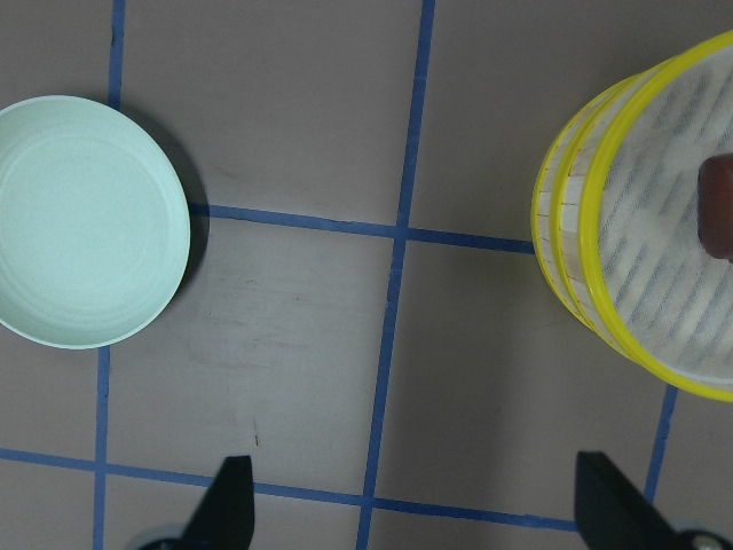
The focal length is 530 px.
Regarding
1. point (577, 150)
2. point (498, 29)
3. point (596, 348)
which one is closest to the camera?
point (577, 150)

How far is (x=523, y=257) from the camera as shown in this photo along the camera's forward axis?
17.01 inches

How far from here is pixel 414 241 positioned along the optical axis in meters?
0.434

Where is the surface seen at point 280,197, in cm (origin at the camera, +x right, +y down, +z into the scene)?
(-7.5, -6.3, 43.4)

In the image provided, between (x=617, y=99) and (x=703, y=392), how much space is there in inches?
7.44

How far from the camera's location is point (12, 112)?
41.0 cm

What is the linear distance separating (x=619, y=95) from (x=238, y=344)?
1.121 feet

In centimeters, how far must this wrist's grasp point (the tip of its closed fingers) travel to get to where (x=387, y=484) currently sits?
33.0

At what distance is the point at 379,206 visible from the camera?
0.431 meters

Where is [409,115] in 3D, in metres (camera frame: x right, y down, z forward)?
(0.030, -0.126, 0.420)

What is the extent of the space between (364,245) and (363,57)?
0.148 metres

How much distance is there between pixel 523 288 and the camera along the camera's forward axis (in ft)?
1.429

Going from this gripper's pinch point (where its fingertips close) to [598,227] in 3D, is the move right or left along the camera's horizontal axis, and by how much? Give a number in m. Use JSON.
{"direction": "right", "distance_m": 0.121}

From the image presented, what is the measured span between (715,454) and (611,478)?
409mm

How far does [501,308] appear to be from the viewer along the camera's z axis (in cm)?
43.9

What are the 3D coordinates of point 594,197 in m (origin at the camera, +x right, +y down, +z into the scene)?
(0.129, -0.044, 0.306)

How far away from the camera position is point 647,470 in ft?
1.486

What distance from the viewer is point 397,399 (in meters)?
0.454

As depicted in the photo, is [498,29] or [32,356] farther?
[32,356]

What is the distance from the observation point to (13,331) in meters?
0.461

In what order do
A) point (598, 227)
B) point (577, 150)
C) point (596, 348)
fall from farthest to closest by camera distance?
point (596, 348) > point (577, 150) > point (598, 227)

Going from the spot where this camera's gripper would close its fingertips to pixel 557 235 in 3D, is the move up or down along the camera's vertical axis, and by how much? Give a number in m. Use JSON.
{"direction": "up", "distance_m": 0.085}

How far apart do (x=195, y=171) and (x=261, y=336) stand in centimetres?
14.7

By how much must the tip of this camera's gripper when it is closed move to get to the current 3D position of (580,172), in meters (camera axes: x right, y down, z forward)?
(0.118, -0.122, 0.169)

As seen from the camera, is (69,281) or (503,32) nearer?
(503,32)

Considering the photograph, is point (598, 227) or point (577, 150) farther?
point (577, 150)

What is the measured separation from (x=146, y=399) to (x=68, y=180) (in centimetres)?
19.6
